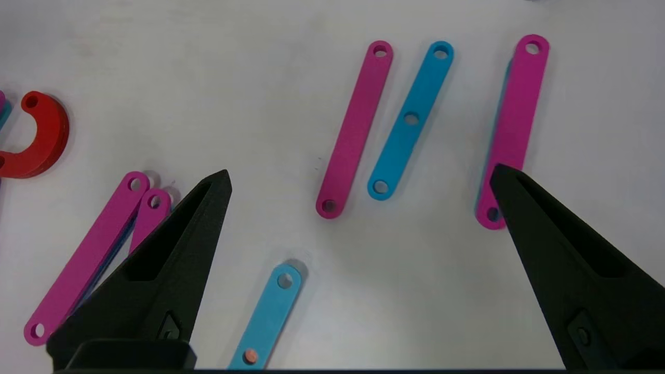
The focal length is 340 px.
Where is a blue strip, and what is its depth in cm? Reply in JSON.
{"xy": [421, 97], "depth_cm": 22.3}
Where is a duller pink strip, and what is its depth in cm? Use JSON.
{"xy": [354, 131], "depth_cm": 22.2}
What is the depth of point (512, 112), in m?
0.211
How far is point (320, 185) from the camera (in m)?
0.228
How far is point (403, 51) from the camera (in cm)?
23.7
